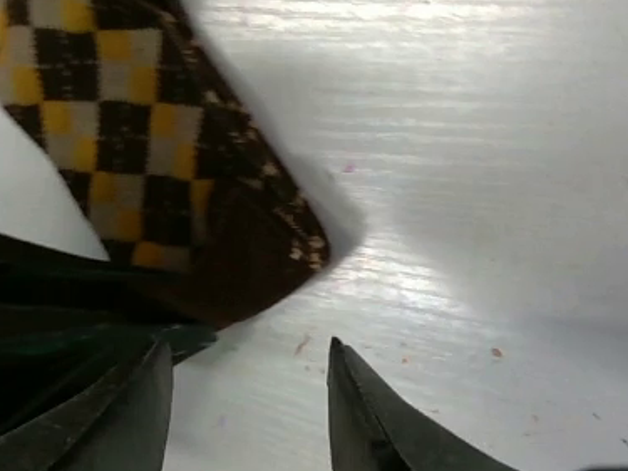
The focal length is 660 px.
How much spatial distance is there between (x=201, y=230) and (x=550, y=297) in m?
0.109

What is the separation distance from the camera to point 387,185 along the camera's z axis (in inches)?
7.59

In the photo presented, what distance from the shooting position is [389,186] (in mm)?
193

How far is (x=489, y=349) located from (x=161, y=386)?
0.317 ft

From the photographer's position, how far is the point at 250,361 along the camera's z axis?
0.754ft

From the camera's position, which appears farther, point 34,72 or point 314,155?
point 34,72

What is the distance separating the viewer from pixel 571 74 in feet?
0.542

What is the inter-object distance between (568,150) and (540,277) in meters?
0.034

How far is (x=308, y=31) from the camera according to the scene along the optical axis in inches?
7.65

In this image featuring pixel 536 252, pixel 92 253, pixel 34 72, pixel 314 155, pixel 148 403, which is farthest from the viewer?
pixel 92 253

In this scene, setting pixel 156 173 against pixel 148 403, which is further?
pixel 156 173

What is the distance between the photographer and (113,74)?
0.721 ft

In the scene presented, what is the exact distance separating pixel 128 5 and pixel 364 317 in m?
0.123

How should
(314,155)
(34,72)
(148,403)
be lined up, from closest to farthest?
1. (148,403)
2. (314,155)
3. (34,72)

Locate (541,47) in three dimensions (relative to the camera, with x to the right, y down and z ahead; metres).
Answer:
(0.055, -0.046, 0.167)

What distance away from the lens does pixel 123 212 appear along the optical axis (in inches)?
9.17

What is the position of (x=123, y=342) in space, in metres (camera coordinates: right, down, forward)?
(-0.059, 0.033, 0.197)

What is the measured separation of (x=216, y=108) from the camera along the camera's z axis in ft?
0.664

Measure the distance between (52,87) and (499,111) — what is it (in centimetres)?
15.4

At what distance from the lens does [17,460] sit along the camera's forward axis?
77 millimetres

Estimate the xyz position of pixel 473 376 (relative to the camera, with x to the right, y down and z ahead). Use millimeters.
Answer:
(46, 41, 193)

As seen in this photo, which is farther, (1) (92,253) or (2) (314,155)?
(1) (92,253)

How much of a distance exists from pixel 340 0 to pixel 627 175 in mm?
88
